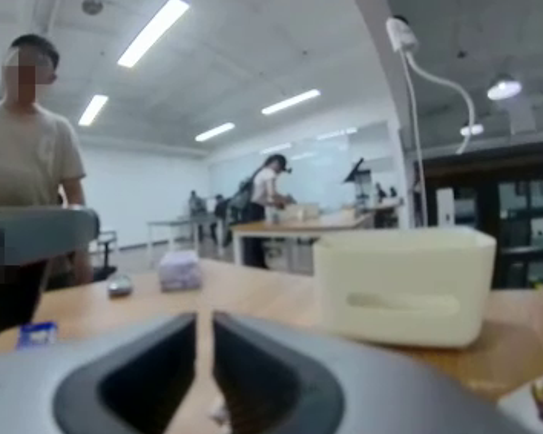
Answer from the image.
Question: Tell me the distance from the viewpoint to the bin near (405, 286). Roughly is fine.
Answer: 10 in

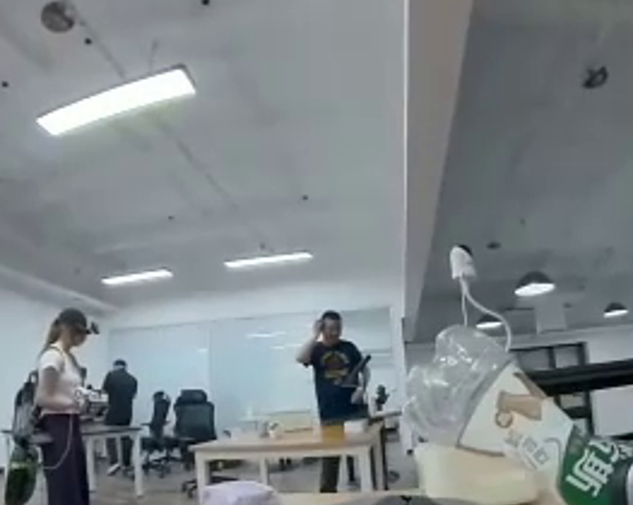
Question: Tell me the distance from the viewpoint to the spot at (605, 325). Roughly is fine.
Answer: 200 in

